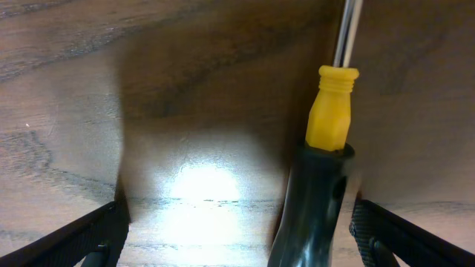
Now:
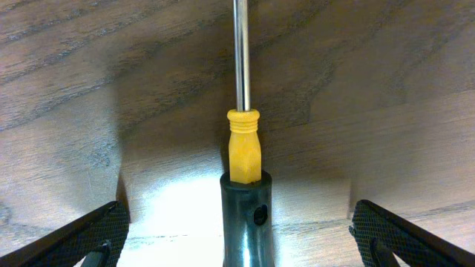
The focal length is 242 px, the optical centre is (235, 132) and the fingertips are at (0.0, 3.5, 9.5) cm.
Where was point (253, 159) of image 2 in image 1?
[343, 124]
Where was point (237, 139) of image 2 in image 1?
[326, 99]
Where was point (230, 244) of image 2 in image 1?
[296, 214]
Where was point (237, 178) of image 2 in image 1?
[321, 144]
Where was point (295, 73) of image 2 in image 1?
[399, 31]
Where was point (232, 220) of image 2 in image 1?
[306, 190]
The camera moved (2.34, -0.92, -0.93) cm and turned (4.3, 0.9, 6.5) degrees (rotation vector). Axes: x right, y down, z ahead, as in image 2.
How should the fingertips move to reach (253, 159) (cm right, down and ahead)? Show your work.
In image 1: (343, 124)
Lens distortion: small
With the camera's turn undone = (343, 124) rotated by (-4.3, -0.9, -6.5) degrees = (338, 130)
Parallax in x = 338 - 253 = 85 px
Pixels from centre = 338 - 235 = 103 px
Depth = (focal length * move right - pixels from centre * move ahead) / parallax = (242 * 2.34 - 103 * (-0.93)) / 85 = (566.28 - (-95.79)) / 85 = 662.07 / 85 = 7.8 cm
Right of the camera = (x - centre x) * depth / focal length = (253 - 235) * 7.8 / 242 = 0.6 cm
Down from the camera = (y - centre y) * depth / focal length = (159 - 132) * 7.8 / 242 = 0.9 cm
Offset = (right, down, depth) - fingertips = (0.6, 0.9, 7.8) - (0.0, 3.5, 9.5) = (0.6, -2.6, -1.7) cm
Between the fingers? no
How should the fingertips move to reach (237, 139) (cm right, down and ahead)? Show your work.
In image 1: (326, 99)
Lens distortion: small
With the camera's turn undone = (326, 99) rotated by (-4.3, -0.9, -6.5) degrees = (318, 108)
Parallax in x = 318 - 237 = 81 px
Pixels from centre = 318 - 235 = 83 px
Depth = (focal length * move right - pixels from centre * move ahead) / parallax = (242 * 2.34 - 83 * (-0.93)) / 81 = (566.28 - (-77.19)) / 81 = 643.47 / 81 = 7.9 cm
Right of the camera = (x - centre x) * depth / focal length = (237 - 235) * 7.9 / 242 = 0.1 cm
Down from the camera = (y - centre y) * depth / focal length = (139 - 132) * 7.9 / 242 = 0.2 cm
Offset = (right, down, depth) - fingertips = (0.1, 0.2, 7.9) - (0.0, 3.5, 9.5) = (0.1, -3.3, -1.6) cm
Between the fingers? no
